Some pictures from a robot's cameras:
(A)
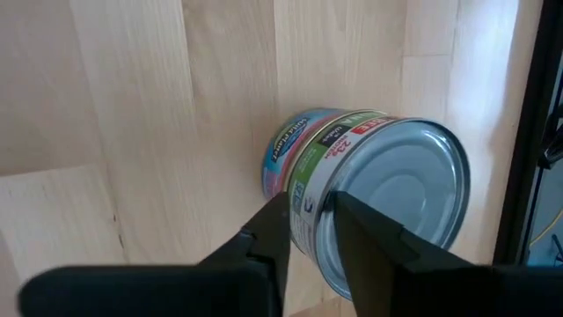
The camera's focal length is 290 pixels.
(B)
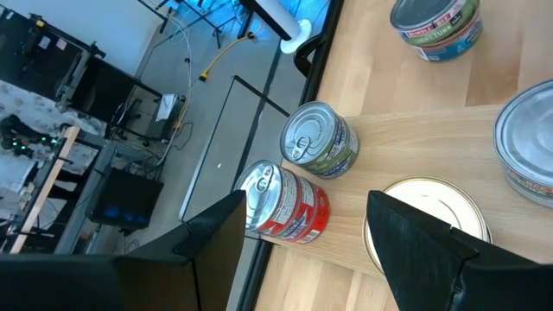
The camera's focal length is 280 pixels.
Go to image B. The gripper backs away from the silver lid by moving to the left.
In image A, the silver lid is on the right.
